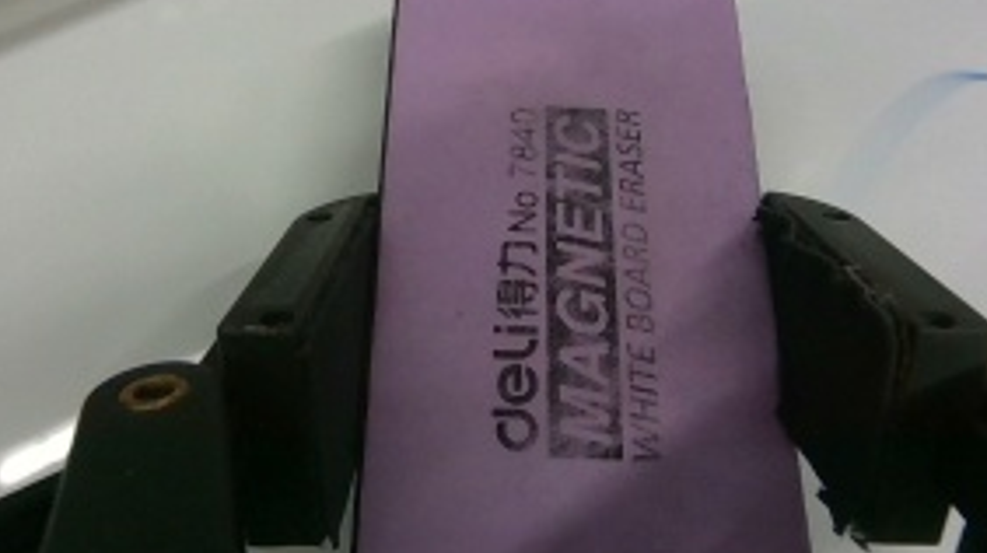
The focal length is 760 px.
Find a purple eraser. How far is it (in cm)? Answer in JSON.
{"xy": [582, 516], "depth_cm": 7.7}
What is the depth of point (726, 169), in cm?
9.4
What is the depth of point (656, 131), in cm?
9.5
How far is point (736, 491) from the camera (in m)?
0.079
